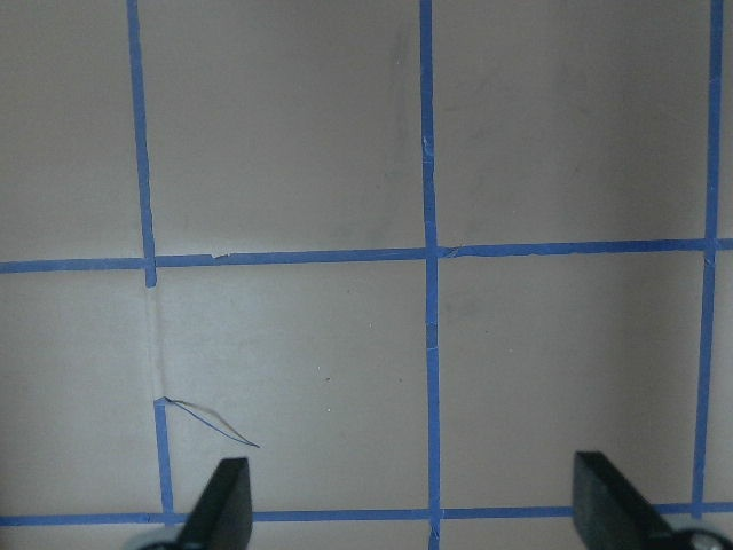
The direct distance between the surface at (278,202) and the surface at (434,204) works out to 0.134m.
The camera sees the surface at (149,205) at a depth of 0.460m.
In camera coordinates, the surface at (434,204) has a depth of 0.456m.
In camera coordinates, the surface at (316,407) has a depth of 0.480m.
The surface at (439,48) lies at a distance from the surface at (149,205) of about 0.279m.
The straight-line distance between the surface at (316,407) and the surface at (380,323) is 0.096m.
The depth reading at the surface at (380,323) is 0.469m.
